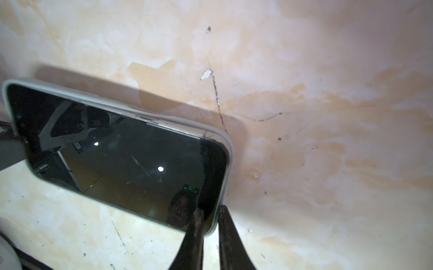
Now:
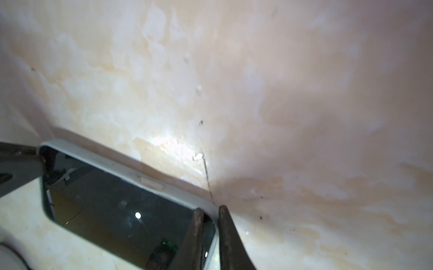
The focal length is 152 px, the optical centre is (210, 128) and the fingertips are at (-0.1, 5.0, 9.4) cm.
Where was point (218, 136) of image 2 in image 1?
[229, 43]
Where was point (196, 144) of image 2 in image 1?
[203, 58]
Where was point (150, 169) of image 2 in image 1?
[150, 99]
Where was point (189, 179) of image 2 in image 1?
[196, 104]
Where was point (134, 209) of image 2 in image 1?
[128, 149]
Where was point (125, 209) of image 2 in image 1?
[117, 151]
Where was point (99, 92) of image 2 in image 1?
[83, 9]
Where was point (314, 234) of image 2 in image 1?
[339, 149]
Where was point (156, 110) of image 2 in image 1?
[154, 21]
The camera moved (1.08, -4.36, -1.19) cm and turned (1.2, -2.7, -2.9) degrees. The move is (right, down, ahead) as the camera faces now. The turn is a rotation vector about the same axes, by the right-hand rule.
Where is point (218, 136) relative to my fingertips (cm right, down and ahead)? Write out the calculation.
Match in image 1: (229, 43)
Lens distortion: small
Without the rotation = (229, 43) rotated by (-1.2, 2.7, 2.9) degrees = (240, 48)
Disparity in y = 48 − 136 = -88 px
Pixels from centre = 48 − 128 = -80 px
Depth = (focal length × move down − pixels from centre × move ahead) ÷ disparity = (152 × (-4.36) − (-80) × (-1.19)) ÷ (-88) = (-662.72 − 95.2) ÷ (-88) = -757.92 ÷ (-88) = 8.6 cm
Right of the camera = (x − centre x) × depth ÷ focal length = (218 − 210) × 8.6 ÷ 152 = 0.5 cm
Down from the camera = (y − centre y) × depth ÷ focal length = (136 − 128) × 8.6 ÷ 152 = 0.5 cm
Offset = (right, down, depth) − fingertips = (0.5, 0.5, 8.6) − (-0.1, 5.0, 9.4) = (0.6, -4.5, -0.8) cm
Between the fingers? no
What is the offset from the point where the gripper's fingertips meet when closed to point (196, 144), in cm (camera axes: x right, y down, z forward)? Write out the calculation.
Match in image 1: (203, 58)
Lens distortion: small
Without the rotation = (203, 58) rotated by (-1.2, 2.7, 2.9) degrees = (214, 62)
Disparity in y = 62 − 144 = -82 px
Pixels from centre = 62 − 128 = -66 px
Depth = (focal length × move down − pixels from centre × move ahead) ÷ disparity = (152 × (-4.36) − (-66) × (-1.19)) ÷ (-82) = (-662.72 − 78.54) ÷ (-82) = -741.26 ÷ (-82) = 9.0 cm
Right of the camera = (x − centre x) × depth ÷ focal length = (196 − 210) × 9.0 ÷ 152 = -0.8 cm
Down from the camera = (y − centre y) × depth ÷ focal length = (144 − 128) × 9.0 ÷ 152 = 0.9 cm
Offset = (right, down, depth) − fingertips = (-0.8, 0.9, 9.0) − (-0.1, 5.0, 9.4) = (-0.7, -4.1, -0.4) cm
Between the fingers? no
